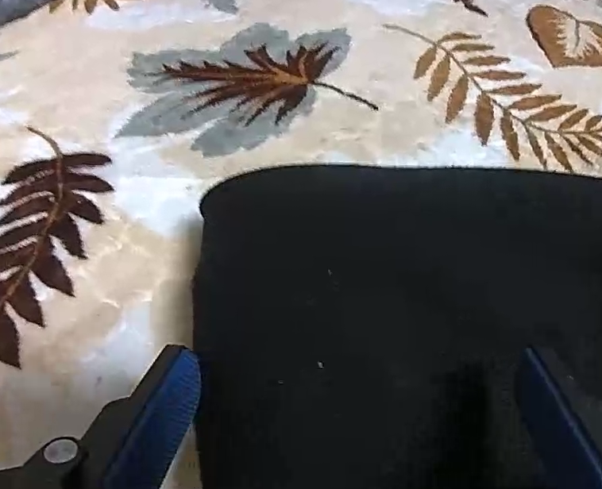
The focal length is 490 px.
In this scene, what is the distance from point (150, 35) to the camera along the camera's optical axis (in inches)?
12.52

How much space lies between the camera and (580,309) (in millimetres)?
132

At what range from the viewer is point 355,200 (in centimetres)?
15.5

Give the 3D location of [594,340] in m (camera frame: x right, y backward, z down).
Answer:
(0.088, -0.127, 0.030)

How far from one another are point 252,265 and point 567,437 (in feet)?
0.333

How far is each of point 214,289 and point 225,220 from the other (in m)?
0.027

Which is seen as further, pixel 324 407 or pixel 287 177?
pixel 287 177

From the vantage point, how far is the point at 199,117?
0.261 meters

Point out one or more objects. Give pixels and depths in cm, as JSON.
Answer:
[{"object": "leaf-print blanket", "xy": [302, 82], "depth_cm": 29.1}]

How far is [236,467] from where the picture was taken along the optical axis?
115 millimetres

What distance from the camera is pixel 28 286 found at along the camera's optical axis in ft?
0.611

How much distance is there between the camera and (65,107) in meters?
0.260

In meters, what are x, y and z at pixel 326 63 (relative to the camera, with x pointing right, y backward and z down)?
(0.015, -0.305, -0.118)

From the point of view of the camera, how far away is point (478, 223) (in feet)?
0.486

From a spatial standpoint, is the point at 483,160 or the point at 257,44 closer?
the point at 483,160

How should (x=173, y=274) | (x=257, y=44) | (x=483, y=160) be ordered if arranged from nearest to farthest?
(x=173, y=274) < (x=483, y=160) < (x=257, y=44)

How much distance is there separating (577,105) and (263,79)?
226 millimetres

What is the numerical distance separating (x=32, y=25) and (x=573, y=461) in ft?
1.333
